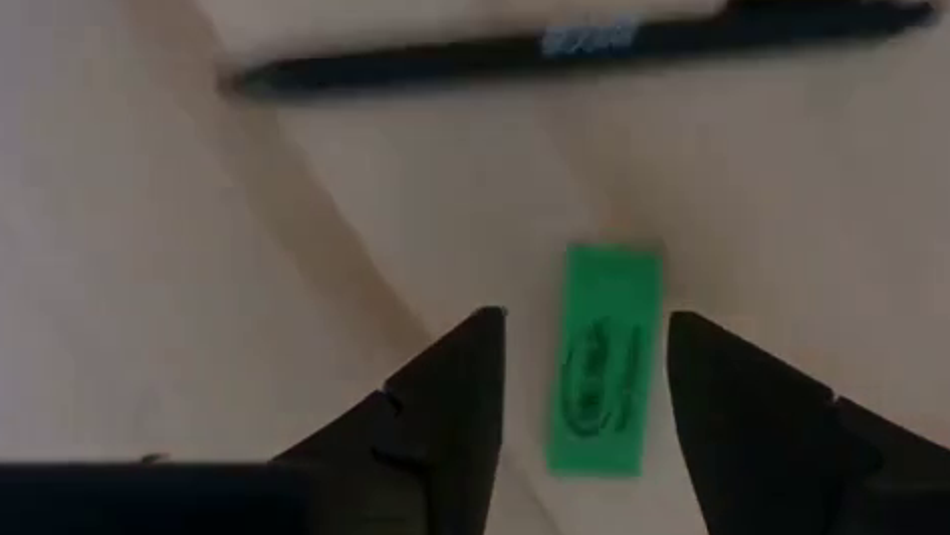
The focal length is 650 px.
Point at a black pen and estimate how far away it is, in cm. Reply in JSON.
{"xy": [575, 45], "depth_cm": 13.2}
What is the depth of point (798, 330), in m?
0.149
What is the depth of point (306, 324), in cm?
13.9
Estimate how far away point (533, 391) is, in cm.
14.5
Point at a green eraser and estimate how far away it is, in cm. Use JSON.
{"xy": [607, 359], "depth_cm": 14.0}
